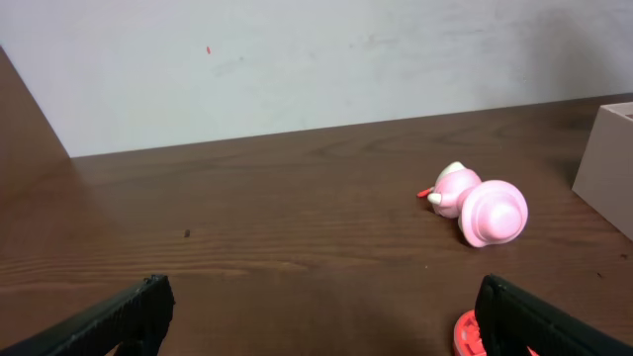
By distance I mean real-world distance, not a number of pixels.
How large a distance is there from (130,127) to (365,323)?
59.5 cm

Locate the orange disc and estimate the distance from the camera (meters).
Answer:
(466,335), 0.226 meters

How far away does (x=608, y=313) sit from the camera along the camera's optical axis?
0.245 meters

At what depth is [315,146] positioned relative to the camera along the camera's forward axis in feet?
1.826

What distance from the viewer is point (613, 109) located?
304mm

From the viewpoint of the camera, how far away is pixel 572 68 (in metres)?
0.542

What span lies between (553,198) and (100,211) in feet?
1.991

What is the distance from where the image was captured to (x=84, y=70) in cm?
57.4

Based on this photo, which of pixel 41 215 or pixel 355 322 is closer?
pixel 355 322

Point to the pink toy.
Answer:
(478,202)

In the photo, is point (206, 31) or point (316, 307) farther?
point (206, 31)

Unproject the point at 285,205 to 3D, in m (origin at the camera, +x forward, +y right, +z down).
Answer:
(0.424, -0.044, 0.035)

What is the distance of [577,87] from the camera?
22.05 inches

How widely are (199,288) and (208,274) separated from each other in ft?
0.059

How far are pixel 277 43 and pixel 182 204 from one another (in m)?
0.303

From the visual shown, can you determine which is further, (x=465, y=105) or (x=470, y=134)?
(x=465, y=105)

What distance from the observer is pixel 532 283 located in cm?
27.6

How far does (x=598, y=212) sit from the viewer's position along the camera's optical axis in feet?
1.092

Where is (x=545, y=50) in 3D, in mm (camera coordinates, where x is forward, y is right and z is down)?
(529, 378, -213)
